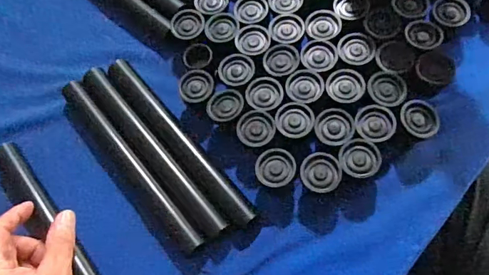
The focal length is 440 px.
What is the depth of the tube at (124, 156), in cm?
42.7
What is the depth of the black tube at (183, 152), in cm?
42.7
